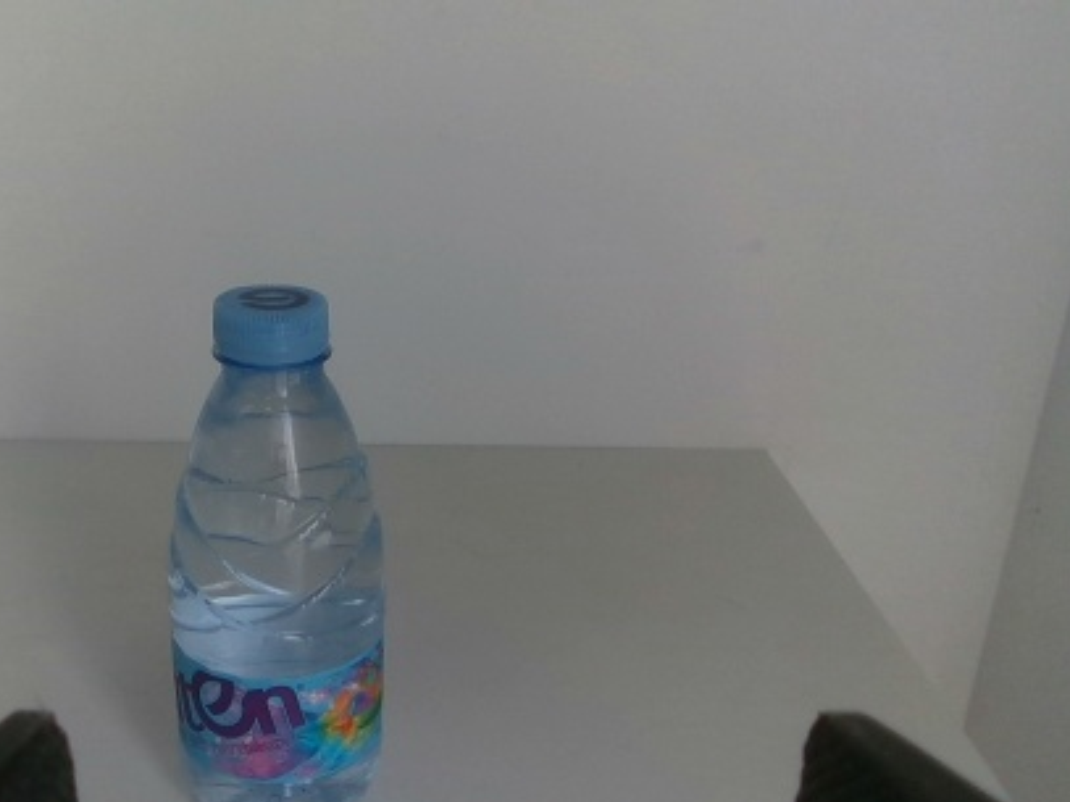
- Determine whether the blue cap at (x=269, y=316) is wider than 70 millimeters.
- No.
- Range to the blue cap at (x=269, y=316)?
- Roughly 31.8 centimeters.
